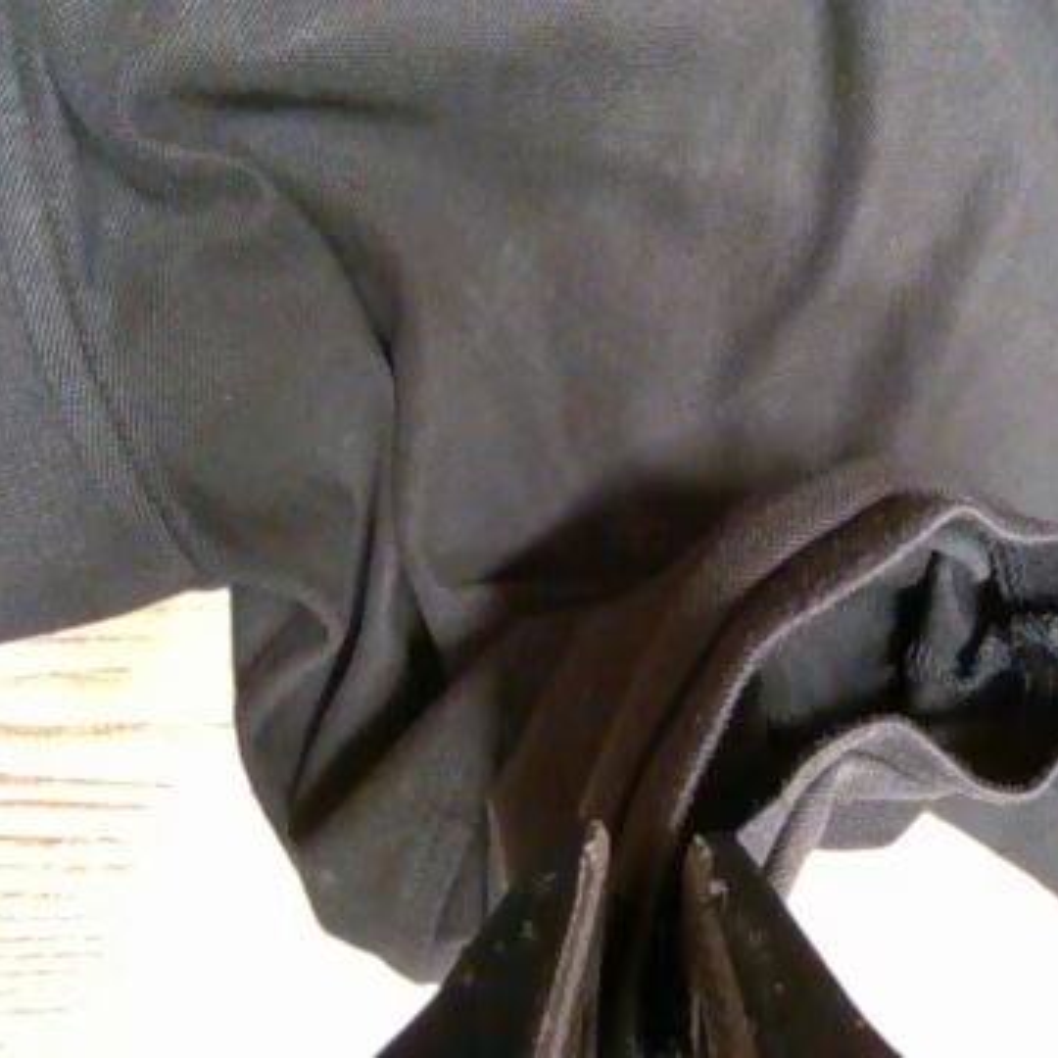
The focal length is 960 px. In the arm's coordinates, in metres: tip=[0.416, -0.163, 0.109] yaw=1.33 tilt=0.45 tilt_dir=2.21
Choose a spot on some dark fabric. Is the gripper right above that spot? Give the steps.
Dark fabric: pixel (712, 368)
Going straight down, the gripper lands at: (502, 651)
Offset right in the image ≈ 0.046 m
Offset up in the image ≈ 0.056 m
Image right, in the arm's axes = (cos(yaw), sin(yaw)) = (cos(1.33), sin(1.33)) = (0.238, 0.971)
Image up, in the arm's axes = (-sin(yaw), cos(yaw)) = (-0.971, 0.238)
Move = offset right * image right + offset up * image up = 0.046 * (0.238, 0.971) + 0.056 * (-0.971, 0.238) = (-0.043, 0.058) m
Target = tip + move = (0.416, -0.163) + (-0.043, 0.058) = (0.373, -0.105) m
Length of the move = sqrt((-0.043)^2 + 0.058^2) = 0.072 m
Lined up (within 0.02 m)? 0.072 >= 0.02, so no
